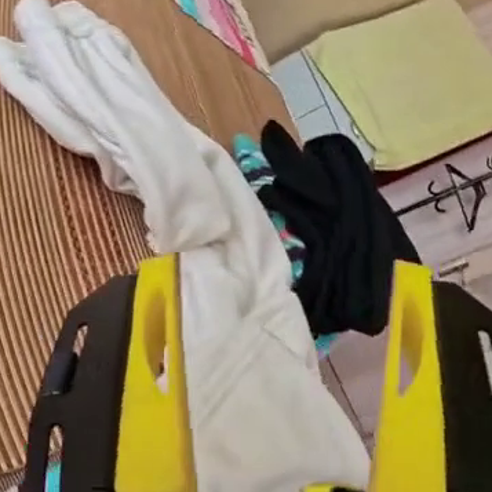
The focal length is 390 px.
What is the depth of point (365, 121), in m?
2.15
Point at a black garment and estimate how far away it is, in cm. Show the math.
Pixel: (328, 199)
Edge pixels: (306, 145), (380, 332)
Size in the image = sqrt((380 - 306)^2 + (332 - 145)^2) = 201 px
Real size: about 41.4 cm
Distance from the camera = focal length * real size / size in the image = 390 * 41.4 / 201 = 80.3 cm
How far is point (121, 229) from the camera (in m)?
0.44
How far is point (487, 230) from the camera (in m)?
2.23
